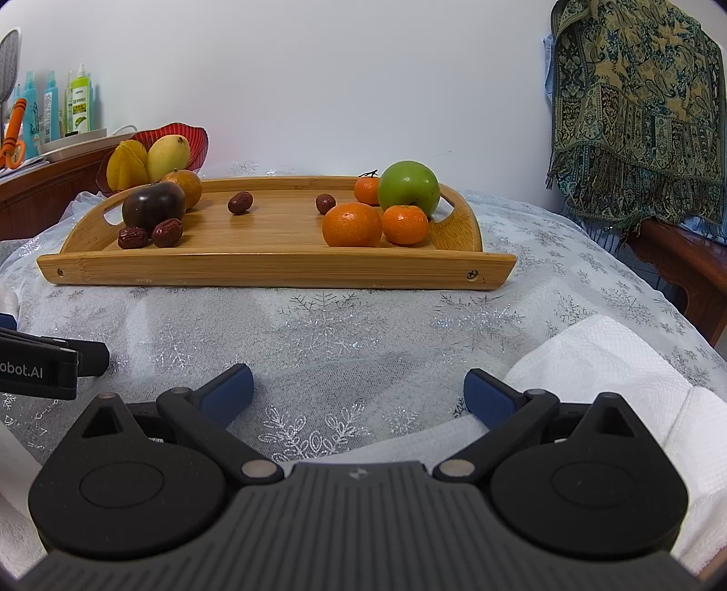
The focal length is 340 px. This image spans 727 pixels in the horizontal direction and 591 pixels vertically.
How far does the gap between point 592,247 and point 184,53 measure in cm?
88.3

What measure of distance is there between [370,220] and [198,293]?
12.4 cm

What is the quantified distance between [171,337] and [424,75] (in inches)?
25.93

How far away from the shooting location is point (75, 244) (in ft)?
0.702

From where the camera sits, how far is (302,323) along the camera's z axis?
0.612ft

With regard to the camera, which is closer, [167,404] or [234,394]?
[167,404]

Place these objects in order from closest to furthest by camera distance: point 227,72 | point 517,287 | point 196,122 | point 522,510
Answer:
point 522,510 < point 517,287 < point 227,72 < point 196,122

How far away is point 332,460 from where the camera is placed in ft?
0.389

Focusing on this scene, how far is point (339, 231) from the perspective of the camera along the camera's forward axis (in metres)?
0.221

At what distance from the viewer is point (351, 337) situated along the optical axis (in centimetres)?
17.8

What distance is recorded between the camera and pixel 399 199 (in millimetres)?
286

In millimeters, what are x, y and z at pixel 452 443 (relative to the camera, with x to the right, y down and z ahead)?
(37, 61, 123)

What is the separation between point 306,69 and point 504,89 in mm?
413

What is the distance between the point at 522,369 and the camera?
14.5 cm

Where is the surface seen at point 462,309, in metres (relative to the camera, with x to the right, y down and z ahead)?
(0.063, 0.011, 0.201)

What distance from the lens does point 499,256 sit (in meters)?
0.209

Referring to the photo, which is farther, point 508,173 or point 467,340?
point 508,173

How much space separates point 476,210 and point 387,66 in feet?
1.270

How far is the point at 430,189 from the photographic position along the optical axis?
0.279m

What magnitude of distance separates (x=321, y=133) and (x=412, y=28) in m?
0.301

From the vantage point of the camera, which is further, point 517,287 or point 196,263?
point 517,287

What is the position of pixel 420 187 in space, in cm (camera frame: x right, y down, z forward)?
(5.1, -8.8, 27.8)

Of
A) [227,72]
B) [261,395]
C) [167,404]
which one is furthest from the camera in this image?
[227,72]
